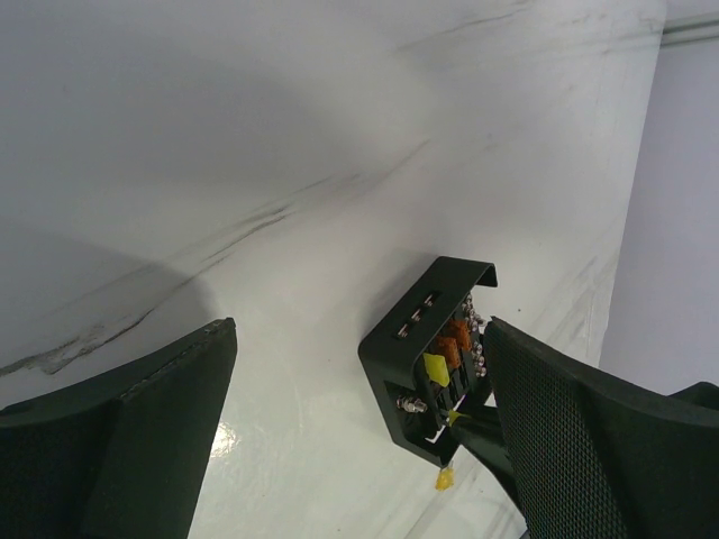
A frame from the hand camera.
Camera-to-surface at (600, 18) range (centimetres)? Roughly is fine. Format: JSON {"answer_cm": 41}
Which is farther away in this picture, the surface at (340, 118) or the surface at (100, 325)? Format: JSON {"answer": "surface at (340, 118)"}
Based on this photo, what's the distance between the surface at (169, 202) and the surface at (306, 23) (centimetres)? Roughly is fine. Format: JSON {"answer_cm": 9}
How long would a straight line from the surface at (226, 267) to the surface at (340, 118) be (centimetres)? Roughly is fine. Format: JSON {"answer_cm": 8}
